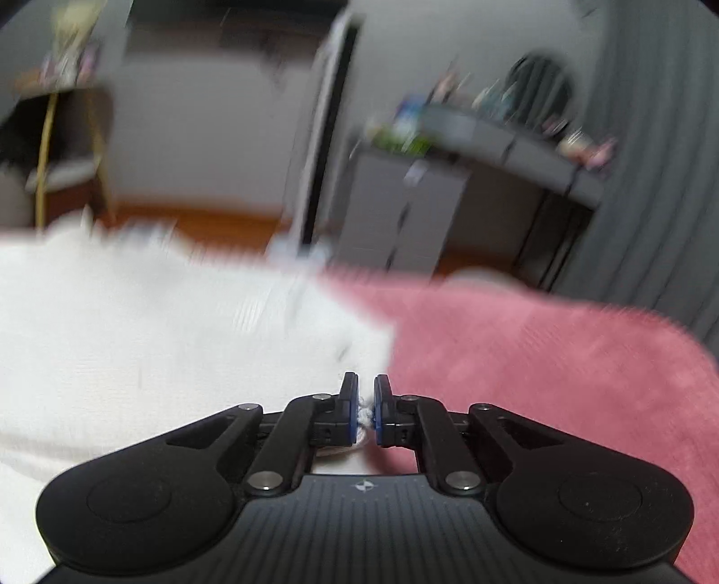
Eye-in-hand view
Of the bedspread at column 539, row 360 and the point at column 365, row 254, the shallower in depth is the bedspread at column 539, row 360.
The point at column 620, row 395 has a depth from the camera of 21.1 cm.
Of the two, the point at column 169, row 383 and the point at column 622, row 154, the one nearest the camera is the point at column 169, row 383.
From where the picture was taken, the point at column 485, row 50 is about 113.4 cm away.
Looking through the camera, the point at column 378, row 192 is about 108.8 cm away.
